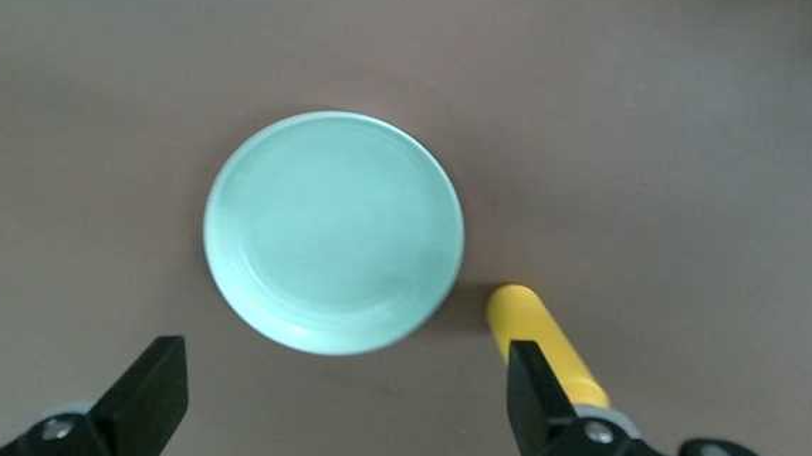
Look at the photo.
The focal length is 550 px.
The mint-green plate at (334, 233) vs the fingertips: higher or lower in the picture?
higher
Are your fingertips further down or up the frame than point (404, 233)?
down
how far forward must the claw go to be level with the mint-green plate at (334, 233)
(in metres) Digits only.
0.285
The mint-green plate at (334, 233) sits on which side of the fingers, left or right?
left
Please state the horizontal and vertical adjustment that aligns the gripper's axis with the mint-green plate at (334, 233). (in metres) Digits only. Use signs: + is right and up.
(-0.032, -0.041)
